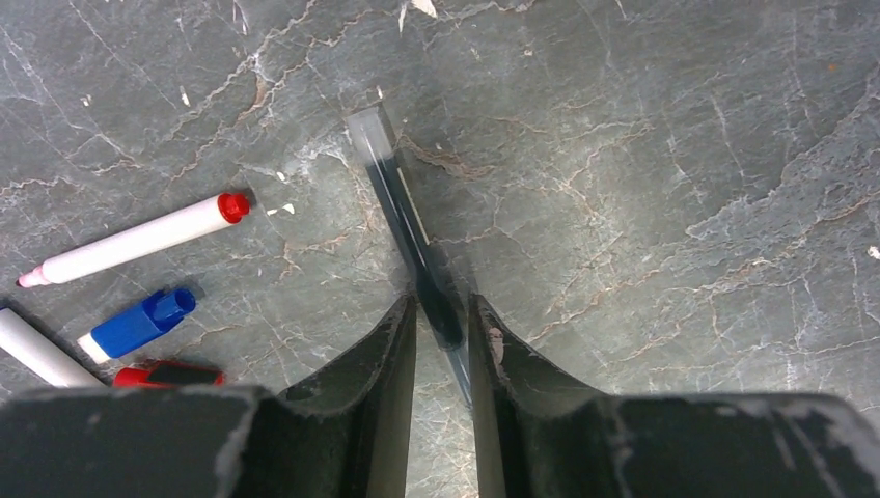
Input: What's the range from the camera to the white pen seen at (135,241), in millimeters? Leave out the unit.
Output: 139
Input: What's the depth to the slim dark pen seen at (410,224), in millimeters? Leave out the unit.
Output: 140
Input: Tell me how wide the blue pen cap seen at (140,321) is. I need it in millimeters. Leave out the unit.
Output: 13
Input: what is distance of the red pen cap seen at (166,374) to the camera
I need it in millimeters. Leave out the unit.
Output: 157
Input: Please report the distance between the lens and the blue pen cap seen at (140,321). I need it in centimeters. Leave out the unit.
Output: 14.4
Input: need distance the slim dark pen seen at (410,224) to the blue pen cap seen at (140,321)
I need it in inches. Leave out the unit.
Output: 3.7
